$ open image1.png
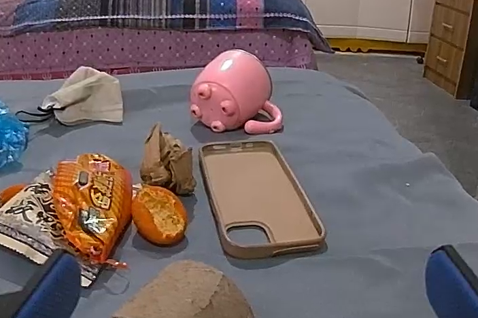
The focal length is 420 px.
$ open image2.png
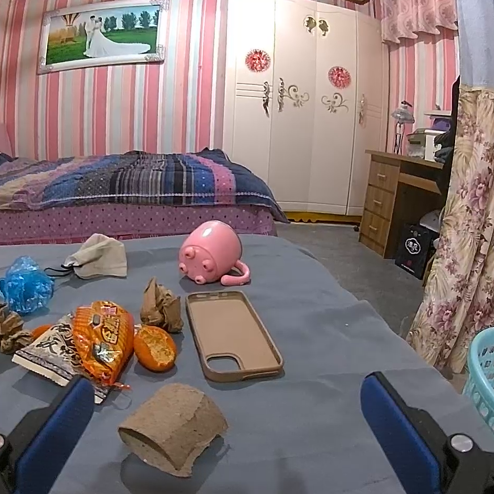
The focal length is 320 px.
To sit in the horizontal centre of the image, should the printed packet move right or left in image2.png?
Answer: right
